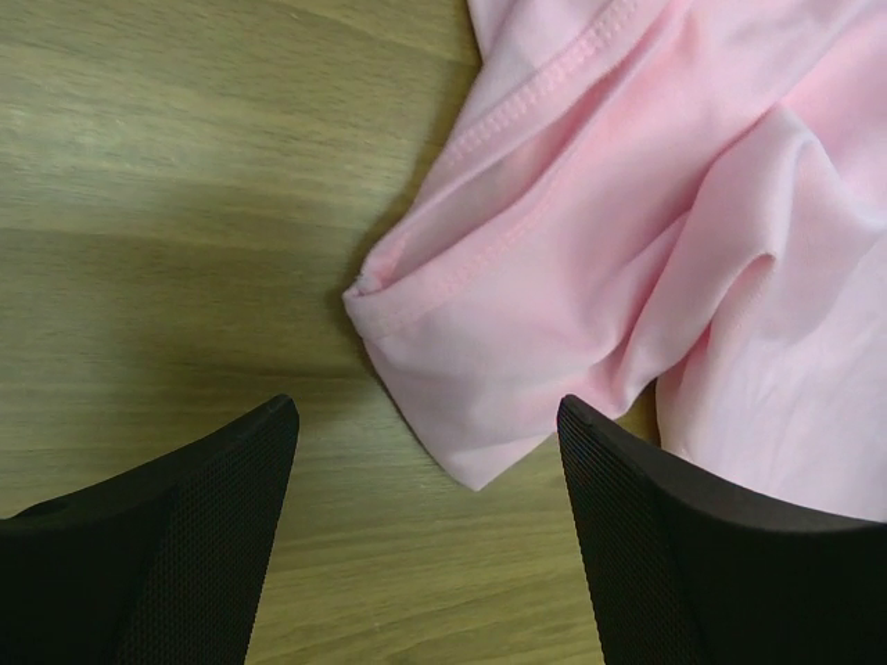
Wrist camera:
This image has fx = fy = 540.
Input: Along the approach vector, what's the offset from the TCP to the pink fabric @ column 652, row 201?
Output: Estimated 8.3 centimeters.
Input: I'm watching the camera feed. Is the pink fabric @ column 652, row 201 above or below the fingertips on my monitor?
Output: In the picture, the pink fabric @ column 652, row 201 is above the fingertips.
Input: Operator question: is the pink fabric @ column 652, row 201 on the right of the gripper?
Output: Yep
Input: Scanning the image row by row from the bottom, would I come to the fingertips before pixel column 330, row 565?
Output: Nope.
